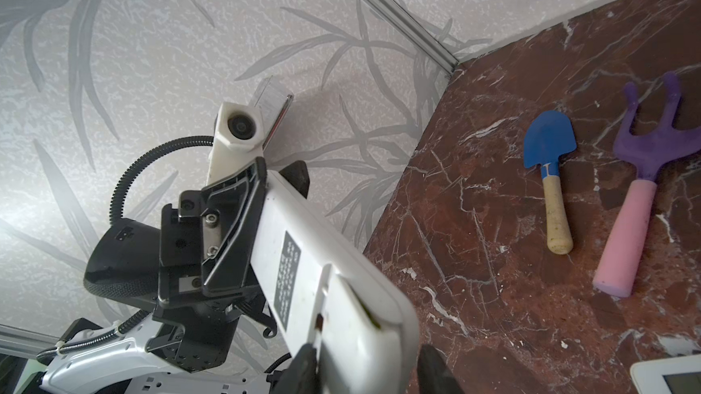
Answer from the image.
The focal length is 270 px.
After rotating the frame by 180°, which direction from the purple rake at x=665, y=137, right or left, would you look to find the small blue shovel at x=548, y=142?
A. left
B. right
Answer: B
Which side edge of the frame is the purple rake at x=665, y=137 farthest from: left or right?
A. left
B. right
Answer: A
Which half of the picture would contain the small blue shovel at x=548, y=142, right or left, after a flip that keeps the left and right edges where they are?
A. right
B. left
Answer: A
